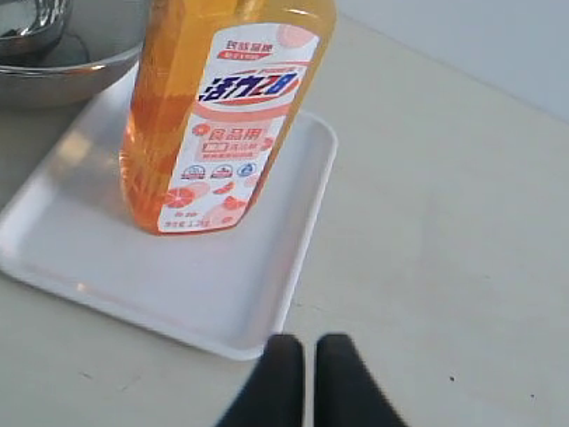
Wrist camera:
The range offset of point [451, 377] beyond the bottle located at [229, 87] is 0.099 metres.
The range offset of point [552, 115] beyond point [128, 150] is 0.313 metres.
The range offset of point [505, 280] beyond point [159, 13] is 0.197 metres.
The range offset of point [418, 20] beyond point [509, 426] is 0.281 metres.
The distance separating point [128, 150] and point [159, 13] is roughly 0.119 metres.
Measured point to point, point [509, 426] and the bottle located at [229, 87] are 0.299 metres apart.
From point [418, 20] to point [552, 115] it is 0.191 metres.
